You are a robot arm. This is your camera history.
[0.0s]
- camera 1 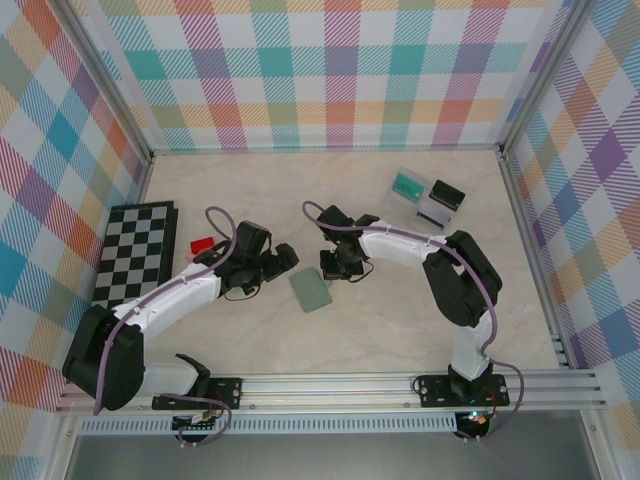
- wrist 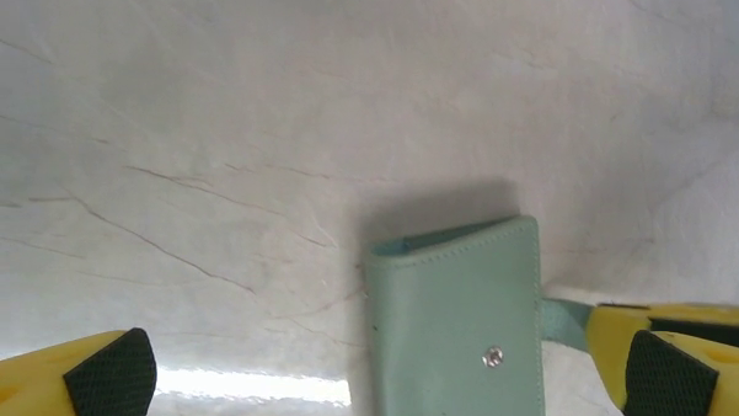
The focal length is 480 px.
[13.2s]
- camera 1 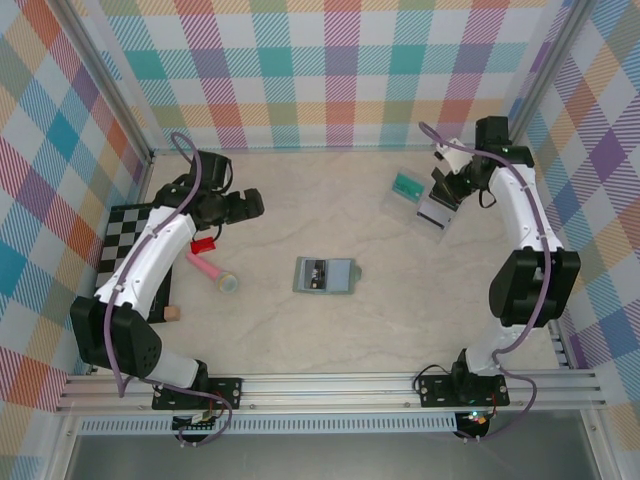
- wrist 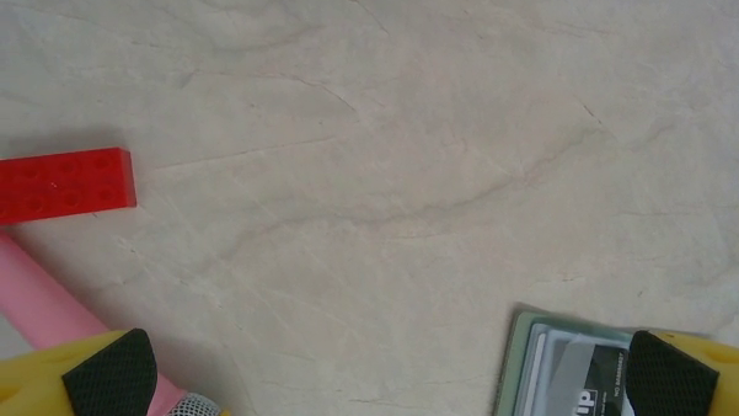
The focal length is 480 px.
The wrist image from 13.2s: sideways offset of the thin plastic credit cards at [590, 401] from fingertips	128 millimetres right
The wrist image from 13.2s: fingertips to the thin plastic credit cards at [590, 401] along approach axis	139 millimetres
